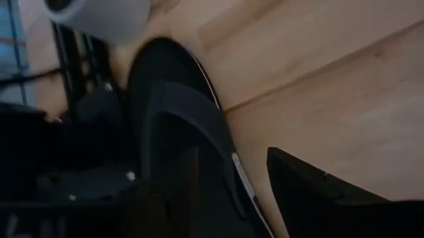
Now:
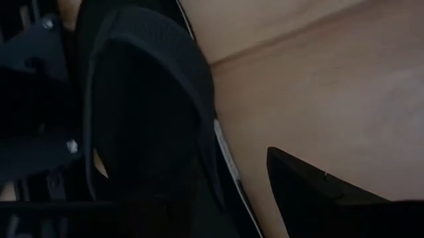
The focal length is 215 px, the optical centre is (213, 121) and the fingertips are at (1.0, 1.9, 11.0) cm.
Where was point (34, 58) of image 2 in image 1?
[100, 112]
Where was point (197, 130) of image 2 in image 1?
[222, 164]
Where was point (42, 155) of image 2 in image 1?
[108, 184]
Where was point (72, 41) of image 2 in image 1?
[125, 96]
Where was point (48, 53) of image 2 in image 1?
[109, 108]
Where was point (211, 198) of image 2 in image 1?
[234, 211]
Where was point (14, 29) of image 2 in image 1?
[82, 91]
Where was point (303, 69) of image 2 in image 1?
[298, 111]
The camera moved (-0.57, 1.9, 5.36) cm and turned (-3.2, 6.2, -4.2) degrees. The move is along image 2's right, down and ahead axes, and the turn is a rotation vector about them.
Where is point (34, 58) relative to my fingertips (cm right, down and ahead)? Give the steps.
In image 1: (100, 112)
Lens distortion: small
Corrected for the turn = (100, 112) rotated by (3.2, -6.2, 4.2) degrees = (69, 89)
Shift in x = 69 − 34 = 35 px
Pixels from centre = 69 − 213 = -144 px
Depth = (focal length × move right − pixels from centre × move ahead) ÷ shift = (215 × (-0.57) − (-144) × 5.36) ÷ 35 = (-122.55 − (-771.84)) ÷ 35 = 649.29 ÷ 35 = 18.6 cm
Right of the camera ≈ -15.8 cm
Down from the camera ≈ -5.5 cm
From the fingertips = (right, down, depth) − fingertips = (-15.8, -5.5, 18.6) − (1.0, 1.9, 11.0) = (-16.8, -7.4, 7.6) cm
Is that point where the fingertips would close? no
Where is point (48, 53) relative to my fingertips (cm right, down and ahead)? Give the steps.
In image 1: (109, 108)
Lens distortion: small
Corrected for the turn = (109, 108) rotated by (3.2, -6.2, 4.2) degrees = (80, 86)
Shift in y = 86 − 53 = 33 px
Pixels from centre = 86 − 121 = -35 px
Depth = (focal length × move down − pixels from centre × move ahead) ÷ shift = (215 × 1.9 − (-35) × 5.36) ÷ 33 = (408.5 − (-187.6)) ÷ 33 = 596.1 ÷ 33 = 18.1 cm
Right of the camera ≈ -14.1 cm
Down from the camera ≈ -5.8 cm
From the fingertips = (right, down, depth) − fingertips = (-14.1, -5.8, 18.1) − (1.0, 1.9, 11.0) = (-15.1, -7.7, 7.1) cm
Is that point where the fingertips would close? no
